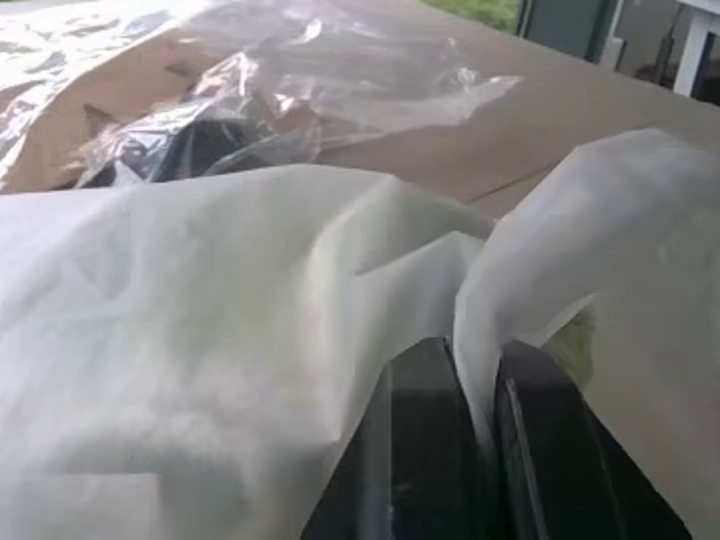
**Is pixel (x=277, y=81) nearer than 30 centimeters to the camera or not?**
Nope

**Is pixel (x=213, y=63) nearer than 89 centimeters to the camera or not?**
Yep

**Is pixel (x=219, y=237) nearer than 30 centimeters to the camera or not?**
Yep

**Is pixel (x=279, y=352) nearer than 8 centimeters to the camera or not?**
Nope

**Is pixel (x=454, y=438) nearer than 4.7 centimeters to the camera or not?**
Nope

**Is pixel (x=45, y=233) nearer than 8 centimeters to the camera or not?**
Nope

